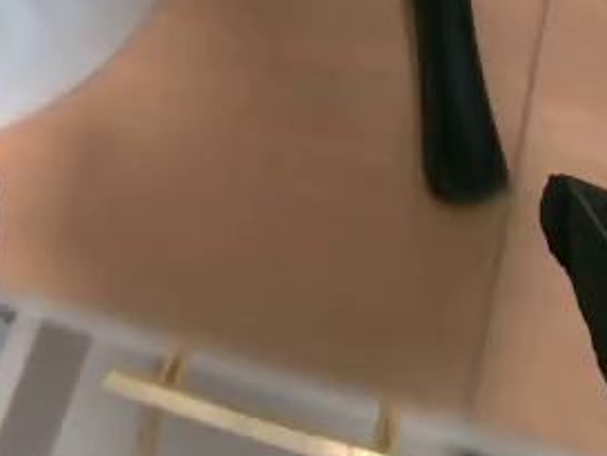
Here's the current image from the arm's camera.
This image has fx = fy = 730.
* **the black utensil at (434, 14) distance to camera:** 8.6 inches
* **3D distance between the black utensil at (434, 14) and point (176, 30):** 3.0 inches
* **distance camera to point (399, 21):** 8.9 inches
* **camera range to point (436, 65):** 8.4 inches
